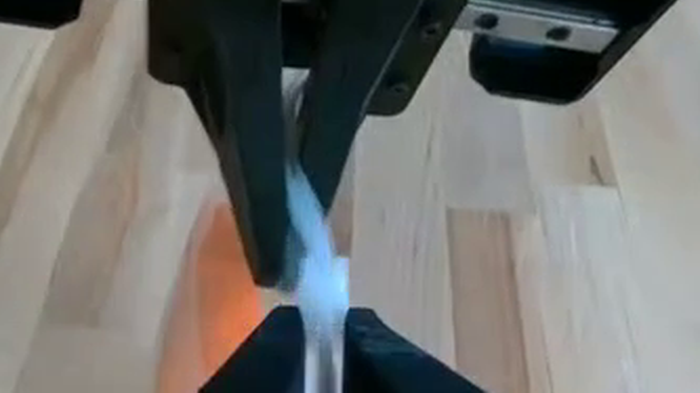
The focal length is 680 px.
Operator: Tell me the depth offset from the spot at pixel x=328, y=72 to the spot at pixel x=70, y=78.
[A] 21.2cm
[B] 8.2cm
[C] 5.1cm
[D] 13.2cm
Robot: A
Operator: Is the spot at pixel x=284, y=368 further back in the scene than the spot at pixel x=509, y=70?
[A] Yes
[B] No
Robot: B
Operator: How far into the scene is the spot at pixel x=331, y=36, counting from the camera?
[A] 9.8cm
[B] 14.9cm
Robot: B
Operator: Any idea how far the spot at pixel x=331, y=36 is from the spot at pixel x=480, y=19?
[A] 9.8cm
[B] 5.6cm
[C] 3.1cm
Robot: B
Operator: I need the actual distance from the spot at pixel x=509, y=70 to the spot at pixel x=328, y=72, not the on-screen one.
[A] 15.9cm
[B] 8.3cm
Robot: B
Operator: how far is the spot at pixel x=284, y=368 from the spot at pixel x=553, y=362 in real life
[A] 23.4cm
[B] 41.4cm
Robot: A
